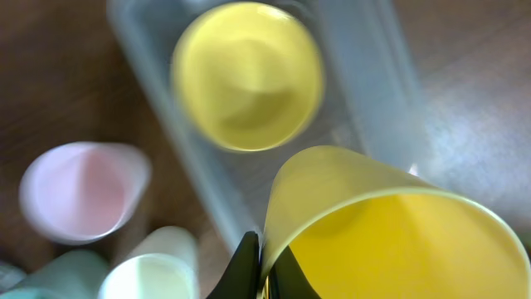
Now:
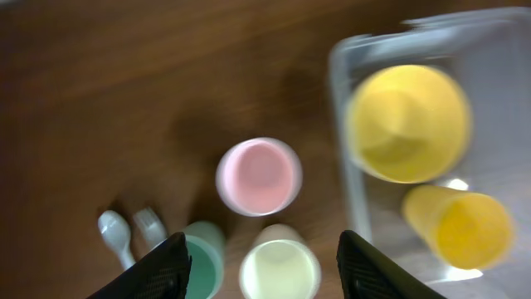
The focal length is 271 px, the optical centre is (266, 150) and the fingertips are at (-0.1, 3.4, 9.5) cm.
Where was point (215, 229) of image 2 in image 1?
[89, 256]
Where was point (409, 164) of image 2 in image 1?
[279, 122]
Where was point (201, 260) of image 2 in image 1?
out of view
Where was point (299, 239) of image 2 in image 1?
[182, 241]
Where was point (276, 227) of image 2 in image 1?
[155, 233]
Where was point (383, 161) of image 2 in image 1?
[248, 128]
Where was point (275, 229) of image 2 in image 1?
[151, 237]
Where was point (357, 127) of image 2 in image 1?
[203, 96]
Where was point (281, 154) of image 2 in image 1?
[105, 156]
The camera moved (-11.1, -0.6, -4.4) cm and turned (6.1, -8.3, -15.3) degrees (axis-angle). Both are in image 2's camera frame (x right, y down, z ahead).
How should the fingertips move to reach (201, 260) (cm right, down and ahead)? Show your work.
Same point in image 1: out of view, so can't triangulate
Depth by eye ~ 28.0 cm
Right of the camera ~ -6.8 cm
Down from the camera ~ 11.5 cm
From the fingertips = (right, down, depth) - fingertips = (-6.8, 11.5, 28.0) - (-0.1, 3.4, 9.5) = (-6.7, 8.1, 18.5) cm
Would closing now pinch that exact spot? no
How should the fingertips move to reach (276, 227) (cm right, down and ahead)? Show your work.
Same point in image 1: (155, 233)
Lens distortion: small
With the camera's turn undone = (155, 233) rotated by (-6.1, 8.3, 15.3) degrees = (174, 233)
Parallax in x = 174 - 276 = -102 px
Pixels from centre = 174 - 266 = -92 px
Depth = (focal length * move right - pixels from centre * move ahead) / parallax = (271 * (-11.1) - (-92) * (-4.4)) / (-102) = (-3008.1 - 404.8) / (-102) = -3412.9 / (-102) = 33.5 cm
Right of the camera = (x - centre x) * depth / focal length = (276 - 266) * 33.5 / 271 = 1.2 cm
Down from the camera = (y - centre y) * depth / focal length = (227 - 150) * 33.5 / 271 = 9.5 cm
From the fingertips = (right, down, depth) - fingertips = (1.2, 9.5, 33.5) - (-0.1, 3.4, 9.5) = (1.3, 6.1, 24.0) cm
Would closing now pinch that exact spot? no
